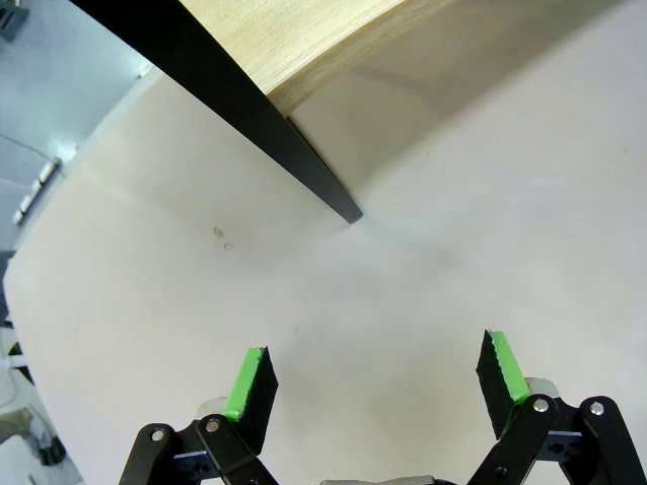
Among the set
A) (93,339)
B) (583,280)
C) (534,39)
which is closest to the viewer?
(583,280)

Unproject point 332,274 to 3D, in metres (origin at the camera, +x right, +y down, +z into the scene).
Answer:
(0.006, 0.021, 0.244)

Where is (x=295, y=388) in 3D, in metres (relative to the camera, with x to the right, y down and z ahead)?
(-0.019, 0.101, 0.241)

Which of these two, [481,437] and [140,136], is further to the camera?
[140,136]

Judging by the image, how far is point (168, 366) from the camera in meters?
0.265

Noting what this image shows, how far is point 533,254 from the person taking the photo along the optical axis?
0.215m

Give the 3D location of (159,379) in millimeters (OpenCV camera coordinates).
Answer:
(-134, 112, 266)

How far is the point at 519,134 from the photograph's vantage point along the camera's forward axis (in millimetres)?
225

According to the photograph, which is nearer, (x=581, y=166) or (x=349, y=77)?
(x=581, y=166)

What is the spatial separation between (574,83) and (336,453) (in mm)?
327

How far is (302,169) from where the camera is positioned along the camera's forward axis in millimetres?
138

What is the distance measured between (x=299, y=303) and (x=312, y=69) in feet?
0.588

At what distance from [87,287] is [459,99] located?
354 mm

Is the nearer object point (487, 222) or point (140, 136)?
point (487, 222)

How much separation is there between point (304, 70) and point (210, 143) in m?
0.210

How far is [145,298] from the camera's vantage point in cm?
27.6

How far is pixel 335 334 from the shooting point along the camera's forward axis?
239mm

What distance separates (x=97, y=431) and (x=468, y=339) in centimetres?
34.2

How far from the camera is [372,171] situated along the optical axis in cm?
24.6

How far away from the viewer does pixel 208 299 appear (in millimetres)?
263

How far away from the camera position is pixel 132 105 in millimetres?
305

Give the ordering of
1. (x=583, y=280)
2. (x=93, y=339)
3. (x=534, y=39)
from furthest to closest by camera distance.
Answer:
(x=93, y=339), (x=534, y=39), (x=583, y=280)

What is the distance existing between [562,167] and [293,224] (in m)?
0.196
